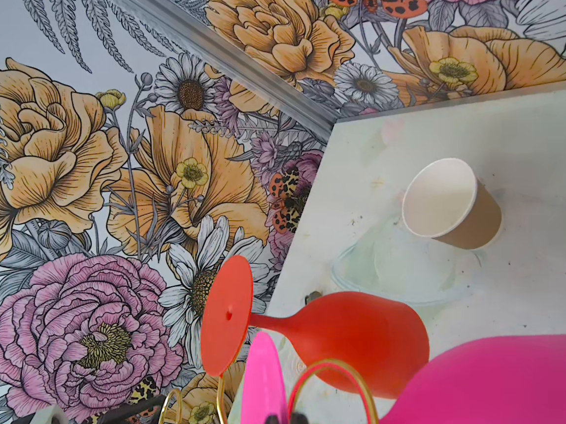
[request] Tell me which of the point at x=472, y=139 and the point at x=318, y=73 is more distant from the lens.
[reply] The more distant is the point at x=318, y=73.
[request] Is the point at x=182, y=75 more remote from the camera than the point at x=490, y=117? Answer yes or no.
[reply] yes
[request] Guess how far the point at x=303, y=56 is from the lens.
[reply] The depth is 61.8 centimetres.
[request] At what distance from the camera does the point at x=377, y=273 appear?
[reply] The point at x=377, y=273 sits about 52.0 centimetres away.
[request] At what distance from the camera does the point at x=23, y=325 appear?
[reply] About 59.2 centimetres.
[request] Kindly provide the distance between the point at x=377, y=273 and the point at x=182, y=75.
[reply] Close to 50.9 centimetres.
